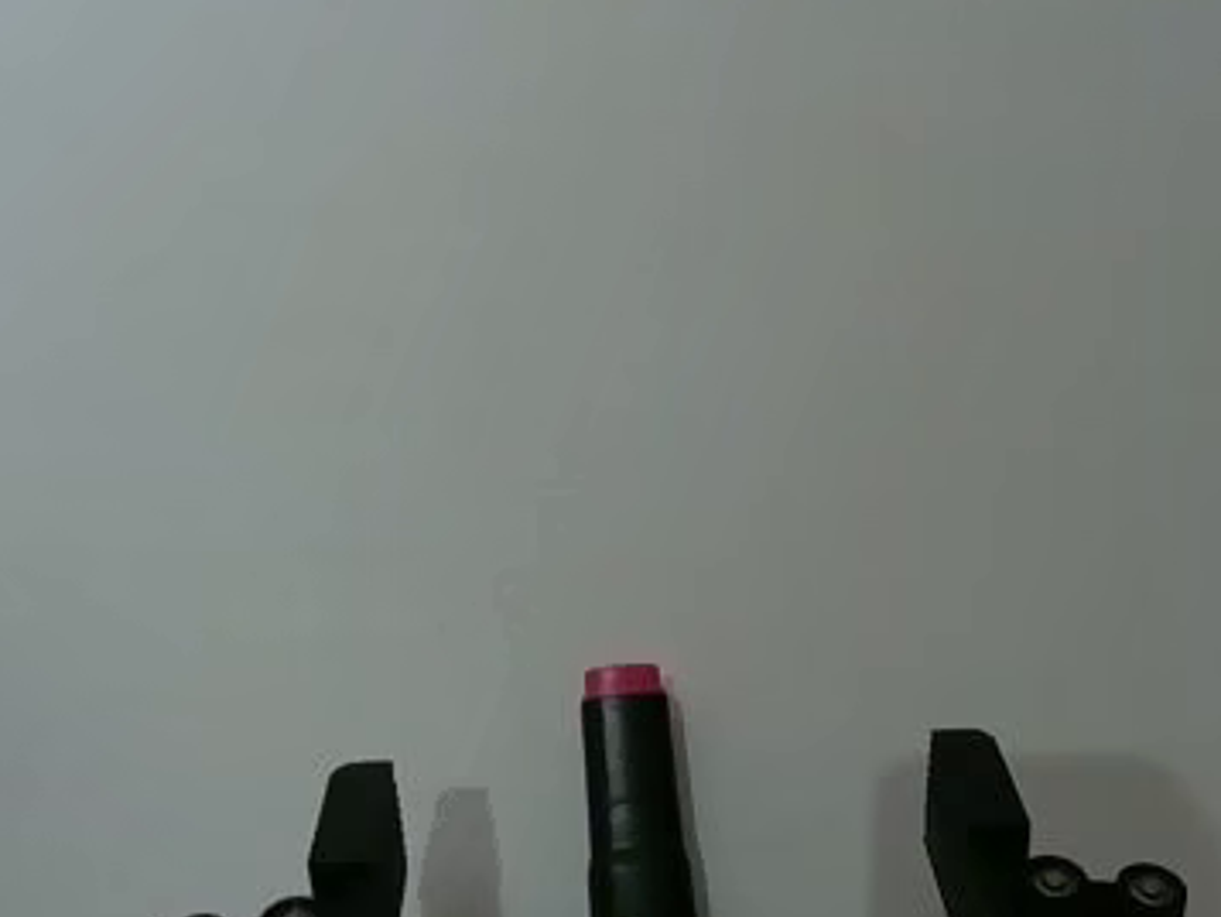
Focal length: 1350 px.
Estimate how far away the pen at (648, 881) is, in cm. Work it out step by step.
True size ≈ 1.5 cm
Endpoints: (589, 886), (692, 879)
Apparent size = √((692 - 589)² + (886 - 879)²) = 103 px
Distance from the camera = focal length · true size / apparent size = 1350 · 1.5 / 103 = 19.7 cm
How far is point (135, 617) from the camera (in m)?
0.231
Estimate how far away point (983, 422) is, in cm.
24.6
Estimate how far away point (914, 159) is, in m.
0.271
